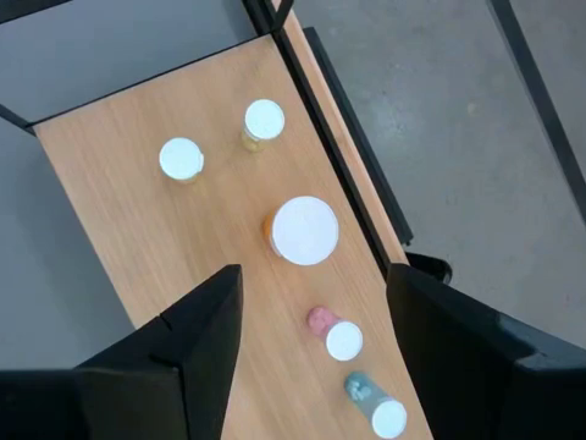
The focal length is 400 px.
Assess if the point at (165, 60) is at a larger distance from the camera than the point at (565, 201). (Y/N)
N
need distance the point at (232, 251) to the point at (165, 60)
(in inches) Roughly is fine. Tell me briefly.
Best guess: 7 inches.
closest to cam between the point at (580, 301) and the point at (67, 259)? Answer in a sentence.
The point at (67, 259) is closer to the camera.
Estimate depth: the point at (267, 306). (in inches) Roughly is fine. Answer in a sentence.
I'd estimate 13 inches.
